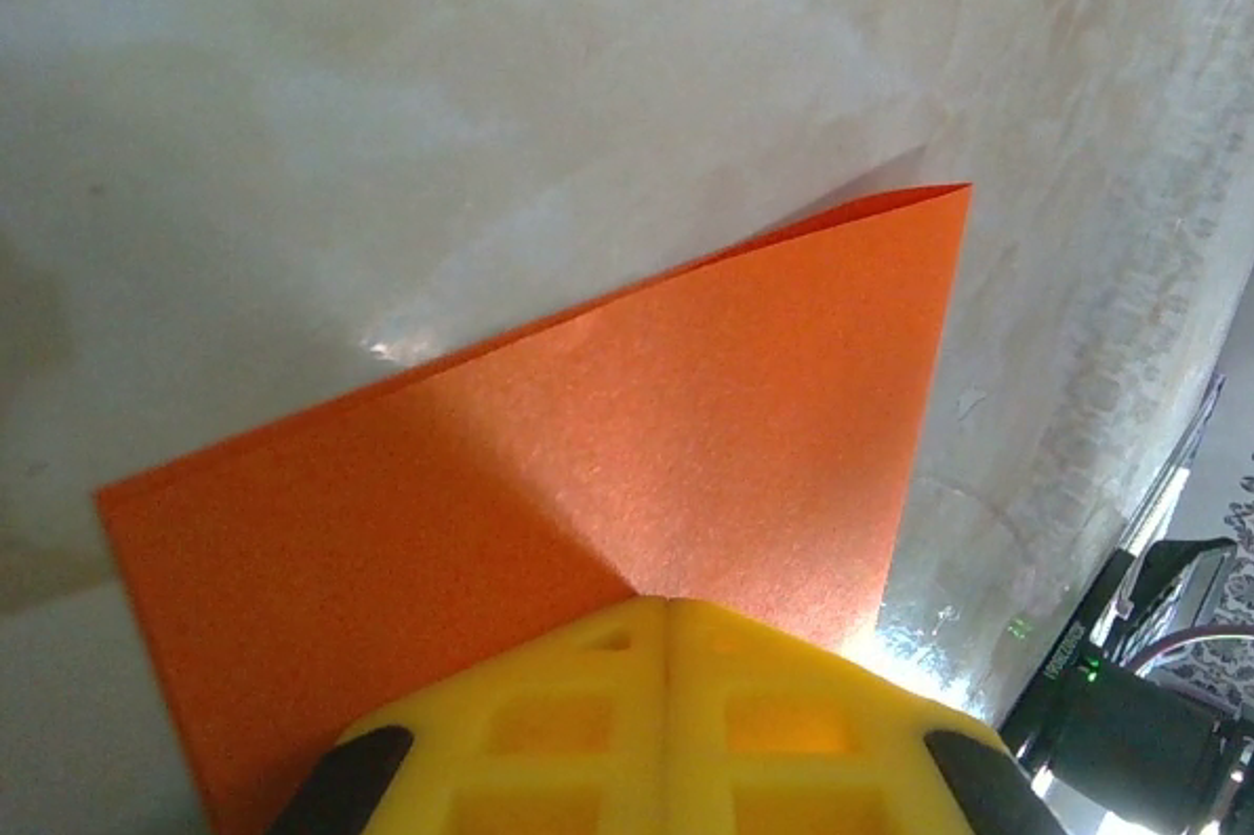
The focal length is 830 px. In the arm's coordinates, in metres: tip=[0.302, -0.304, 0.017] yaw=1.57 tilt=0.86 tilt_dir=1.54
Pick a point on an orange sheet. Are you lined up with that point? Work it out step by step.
Orange sheet: pixel (699, 432)
Where the gripper would land, going straight down: (649, 630)
Offset right in the picture ~ 0.006 m
Offset up in the picture ~ 0.025 m
Picture right, in the arm's axes = (cos(yaw), sin(yaw)) = (cos(1.57), sin(1.57)) = (0.001, 1.000)
Picture up, in the arm's axes = (-sin(yaw), cos(yaw)) = (-1.000, 0.001)
Move = offset right * picture right + offset up * picture up = 0.006 * (0.001, 1.000) + 0.025 * (-1.000, 0.001) = (-0.025, 0.006) m
Target = tip + move = (0.302, -0.304) + (-0.025, 0.006) = (0.277, -0.298) m
Length of the move = sqrt((-0.025)**2 + 0.006**2) = 0.026 m
Lined up (within 0.02 m)? 0.026 >= 0.02, so no
